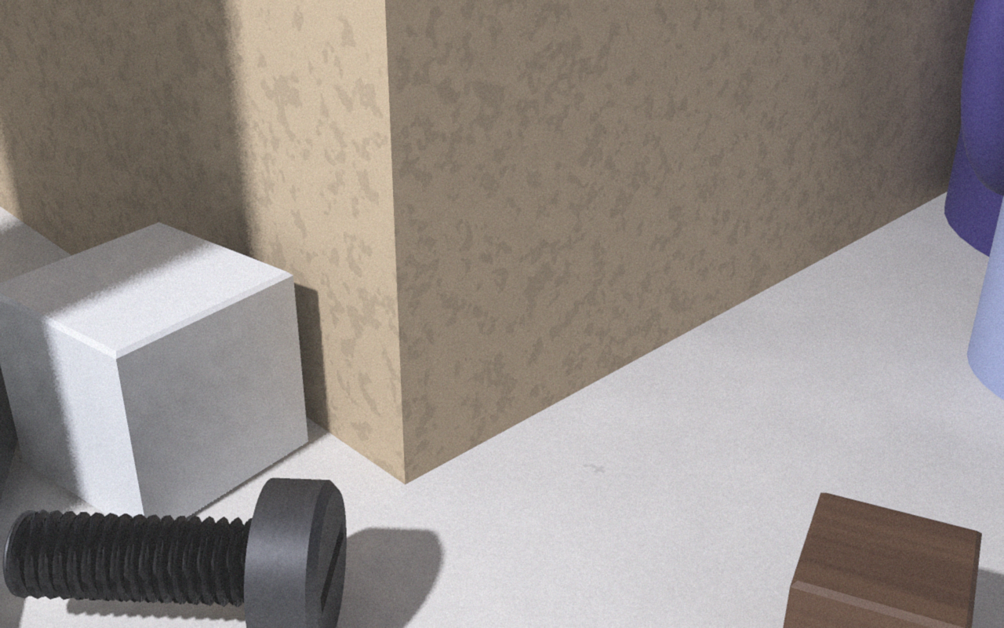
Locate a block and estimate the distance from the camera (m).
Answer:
[153, 370], 0.161 m

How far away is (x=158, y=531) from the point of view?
148mm

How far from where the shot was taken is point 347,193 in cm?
16.9

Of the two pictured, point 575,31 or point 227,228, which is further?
point 227,228

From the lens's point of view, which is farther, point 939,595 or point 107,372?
point 107,372

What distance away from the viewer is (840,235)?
265 mm

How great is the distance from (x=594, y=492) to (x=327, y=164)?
68mm

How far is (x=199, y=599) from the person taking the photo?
0.149 m

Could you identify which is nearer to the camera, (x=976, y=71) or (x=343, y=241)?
(x=343, y=241)

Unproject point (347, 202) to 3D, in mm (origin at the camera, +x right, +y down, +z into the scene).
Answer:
(-24, -17, 170)

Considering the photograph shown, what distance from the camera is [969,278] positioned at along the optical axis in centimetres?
25.5

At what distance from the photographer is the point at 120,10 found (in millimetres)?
203

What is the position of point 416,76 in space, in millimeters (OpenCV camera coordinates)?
(-12, -33, 156)

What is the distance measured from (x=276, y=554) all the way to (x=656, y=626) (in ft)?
0.178

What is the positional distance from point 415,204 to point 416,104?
1.5 cm

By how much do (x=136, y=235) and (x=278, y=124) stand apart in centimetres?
3.5

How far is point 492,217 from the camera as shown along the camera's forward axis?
177 mm

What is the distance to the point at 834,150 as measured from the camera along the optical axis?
249mm
